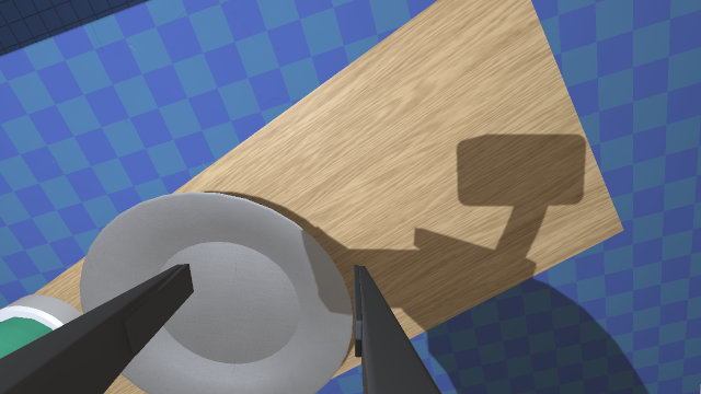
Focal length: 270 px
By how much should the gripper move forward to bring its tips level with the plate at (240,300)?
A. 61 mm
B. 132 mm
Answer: B.
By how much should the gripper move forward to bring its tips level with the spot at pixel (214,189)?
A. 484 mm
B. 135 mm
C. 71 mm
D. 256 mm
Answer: B.
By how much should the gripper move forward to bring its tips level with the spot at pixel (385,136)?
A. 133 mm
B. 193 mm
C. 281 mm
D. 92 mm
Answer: A.
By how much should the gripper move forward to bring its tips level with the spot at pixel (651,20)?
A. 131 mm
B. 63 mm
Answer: A.
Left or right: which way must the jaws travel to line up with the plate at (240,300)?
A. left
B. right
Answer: A.
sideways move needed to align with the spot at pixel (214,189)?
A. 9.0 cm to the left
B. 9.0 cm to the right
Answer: A.
